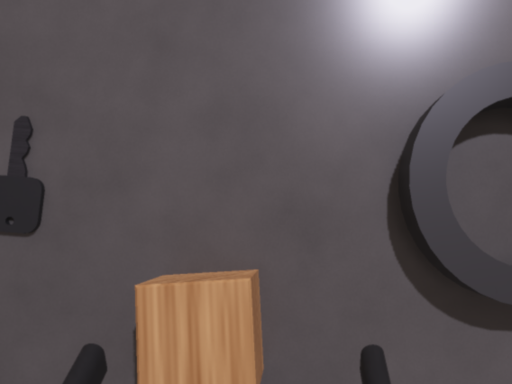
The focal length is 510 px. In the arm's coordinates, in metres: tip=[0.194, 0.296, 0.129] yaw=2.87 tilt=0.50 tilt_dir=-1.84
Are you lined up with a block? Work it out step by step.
Block: pixel (199, 332)
Spot straight below the gripper: (264, 291)
Offset right in the image ≈ -0.022 m
Offset up in the image ≈ -0.010 m
Image right, in the arm's axes = (cos(yaw), sin(yaw)) = (cos(2.87), sin(2.87)) = (-0.963, 0.268)
Image up, in the arm's axes = (-sin(yaw), cos(yaw)) = (-0.268, -0.963)
Move = offset right × image right + offset up × image up = -0.022 × (-0.963, 0.268) + (-0.010) × (-0.268, -0.963) = (0.024, 0.004) m
Goal = tip + move = (0.194, 0.296) + (0.024, 0.004) = (0.218, 0.300) m
Distance to move = √(0.024² + 0.004²) = 0.024 m
Lined up (within 0.02 m)? 0.024 ≥ 0.02, so no
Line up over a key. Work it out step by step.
Key: pixel (14, 189)
Spot straight below the gripper: (264, 291)
Offset right in the image ≈ -0.119 m
Offset up in the image ≈ 0.047 m
Image right, in the arm's axes = (cos(yaw), sin(yaw)) = (cos(2.87), sin(2.87)) = (-0.963, 0.268)
Image up, in the arm's axes = (-sin(yaw), cos(yaw)) = (-0.268, -0.963)
Move = offset right × image right + offset up × image up = -0.119 × (-0.963, 0.268) + 0.047 × (-0.268, -0.963) = (0.102, -0.077) m
Goal = tip + move = (0.194, 0.296) + (0.102, -0.077) = (0.296, 0.219) m
Distance to move = √(0.102² + (-0.077)²) = 0.128 m
Already lined up (within 0.02 m)? 0.128 ≥ 0.02, so no
